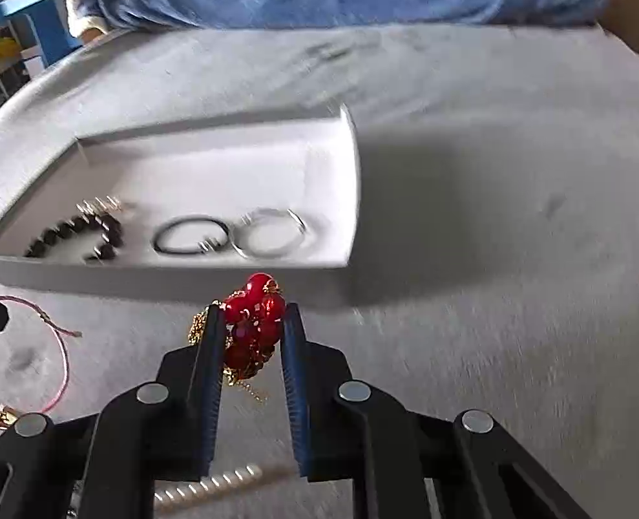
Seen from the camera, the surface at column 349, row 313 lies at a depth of 9 inches.
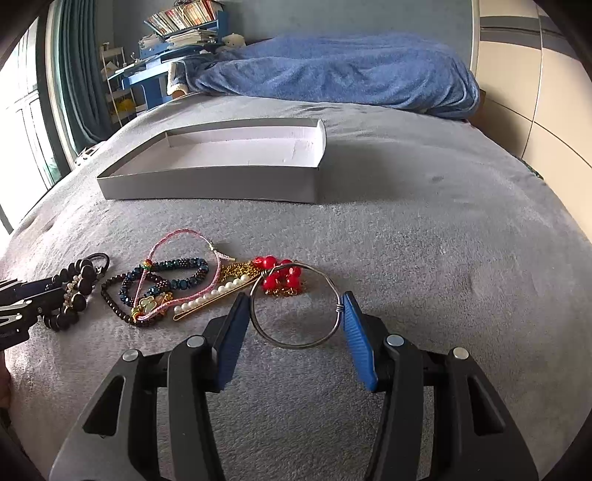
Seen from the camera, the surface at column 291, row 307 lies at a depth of 5 inches.
